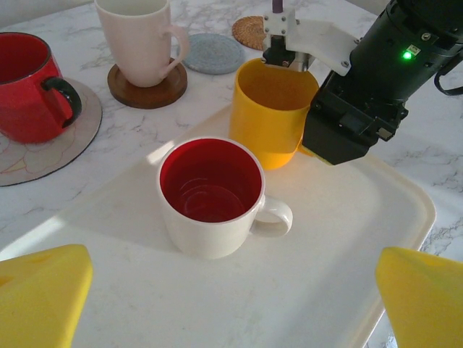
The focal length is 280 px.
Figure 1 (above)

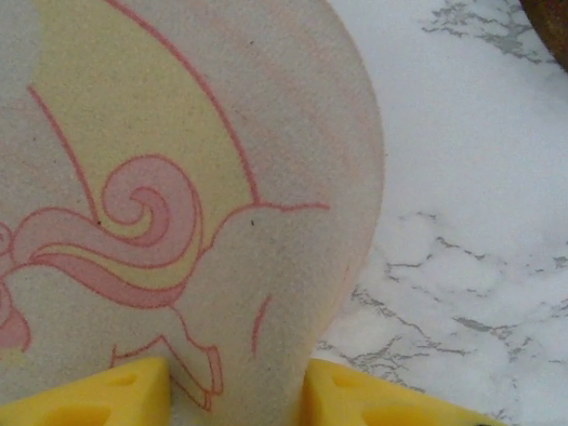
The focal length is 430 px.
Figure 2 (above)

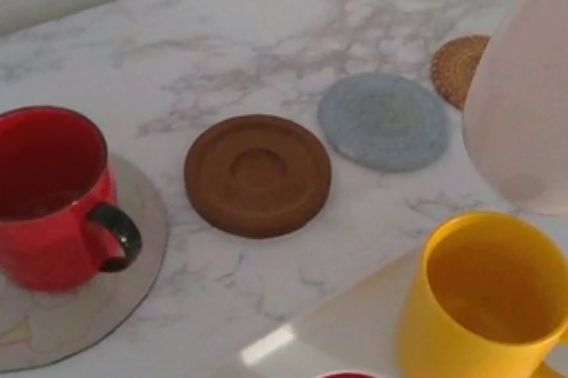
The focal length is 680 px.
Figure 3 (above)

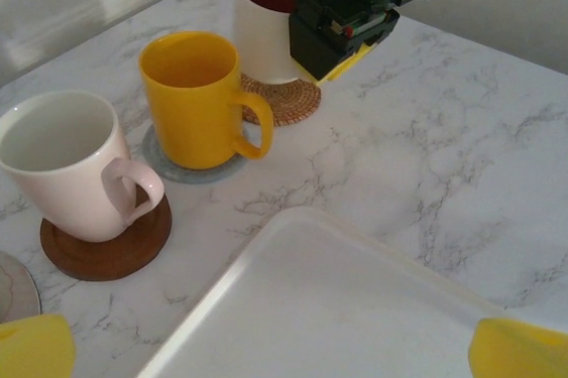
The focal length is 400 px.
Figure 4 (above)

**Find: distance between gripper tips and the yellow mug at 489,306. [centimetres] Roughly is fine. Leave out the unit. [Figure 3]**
35

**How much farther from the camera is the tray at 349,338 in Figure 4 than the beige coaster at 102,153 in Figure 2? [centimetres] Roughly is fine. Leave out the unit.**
21

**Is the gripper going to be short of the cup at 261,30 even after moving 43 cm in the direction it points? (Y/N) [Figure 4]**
N

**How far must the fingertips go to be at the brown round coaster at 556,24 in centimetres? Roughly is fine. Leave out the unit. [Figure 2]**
12

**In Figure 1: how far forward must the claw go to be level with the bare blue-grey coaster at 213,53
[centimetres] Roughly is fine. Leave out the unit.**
41

